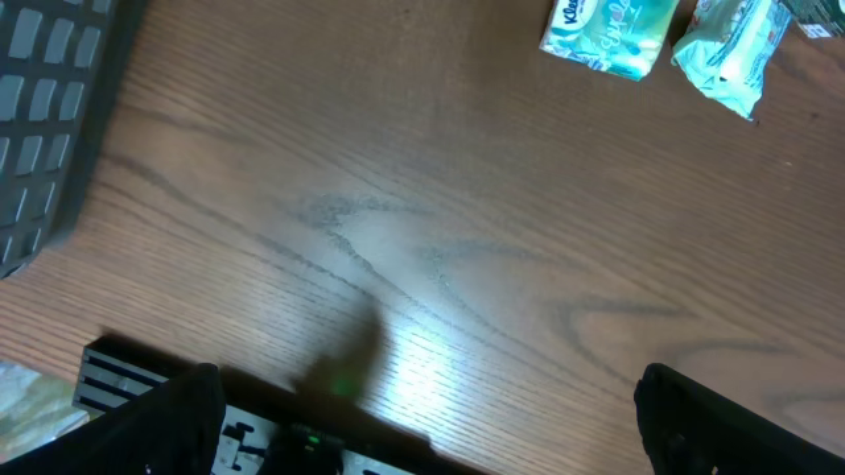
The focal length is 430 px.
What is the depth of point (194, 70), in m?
0.31
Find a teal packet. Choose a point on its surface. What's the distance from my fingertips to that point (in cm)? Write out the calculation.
Where the fingertips would meet: pixel (420, 390), depth: about 9.5 cm
Teal packet: pixel (726, 46), depth: about 25.6 cm
Forward = object depth - fingertip depth = 25.6 - 9.5 = 16.1 cm
Right of the fingertips: about 18.4 cm
Down from the fingertips: about -15.0 cm
Distance = sqrt(forward^2 + right^2 + down^2) = sqrt(16.1^2 + 18.4^2 + (-15.0)^2) = 28.7 cm
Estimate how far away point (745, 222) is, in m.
0.32
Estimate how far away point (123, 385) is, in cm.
34.6
